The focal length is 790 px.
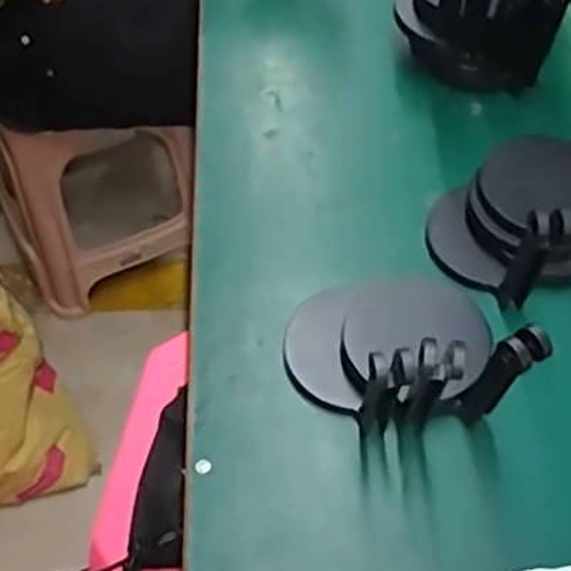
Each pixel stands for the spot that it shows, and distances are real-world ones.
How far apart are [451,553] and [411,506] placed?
38mm

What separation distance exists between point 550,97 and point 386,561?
1.446 ft

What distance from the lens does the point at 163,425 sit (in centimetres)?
77.9

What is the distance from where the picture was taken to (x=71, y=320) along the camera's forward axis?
1374 mm

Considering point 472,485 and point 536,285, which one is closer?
point 472,485

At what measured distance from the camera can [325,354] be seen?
0.56 metres

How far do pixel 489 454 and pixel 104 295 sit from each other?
1009mm

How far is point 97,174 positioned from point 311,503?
3.901 ft

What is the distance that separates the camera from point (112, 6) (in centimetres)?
94.2

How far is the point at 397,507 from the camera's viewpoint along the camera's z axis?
0.52m

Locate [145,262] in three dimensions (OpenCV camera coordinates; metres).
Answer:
(-0.254, -0.038, 1.416)

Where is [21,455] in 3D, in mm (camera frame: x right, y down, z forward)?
(-398, 258, 1162)

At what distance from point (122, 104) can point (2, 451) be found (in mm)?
531

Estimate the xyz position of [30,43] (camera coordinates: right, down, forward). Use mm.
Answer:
(-303, -285, 944)

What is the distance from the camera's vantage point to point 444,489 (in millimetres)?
522

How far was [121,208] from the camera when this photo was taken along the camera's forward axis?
60.33 inches

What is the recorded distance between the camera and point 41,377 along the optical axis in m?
1.28

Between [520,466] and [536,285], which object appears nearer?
[520,466]

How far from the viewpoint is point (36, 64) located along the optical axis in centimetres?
95.8

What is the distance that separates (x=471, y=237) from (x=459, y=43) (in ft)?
0.55
